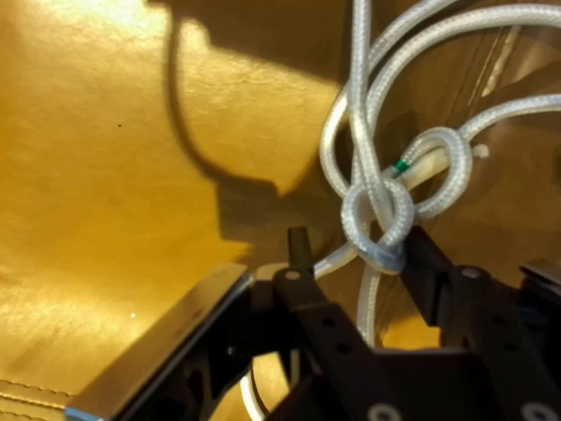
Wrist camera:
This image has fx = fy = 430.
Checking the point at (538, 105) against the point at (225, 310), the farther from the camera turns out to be the point at (538, 105).
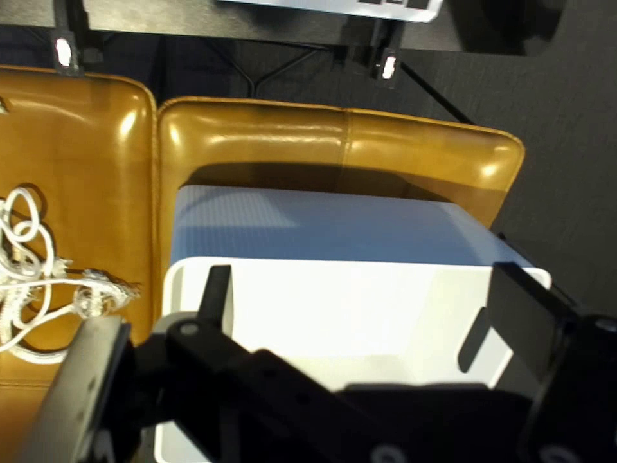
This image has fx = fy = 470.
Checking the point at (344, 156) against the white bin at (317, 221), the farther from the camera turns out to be the point at (344, 156).
